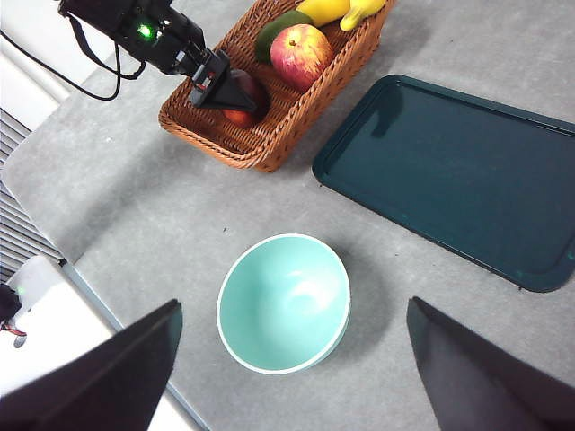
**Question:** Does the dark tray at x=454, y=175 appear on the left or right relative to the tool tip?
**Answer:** right

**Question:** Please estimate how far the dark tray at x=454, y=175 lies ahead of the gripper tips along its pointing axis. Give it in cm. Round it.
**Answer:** 28 centimetres

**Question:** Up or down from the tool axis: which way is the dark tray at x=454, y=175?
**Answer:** down

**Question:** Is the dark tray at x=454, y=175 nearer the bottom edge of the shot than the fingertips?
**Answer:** no

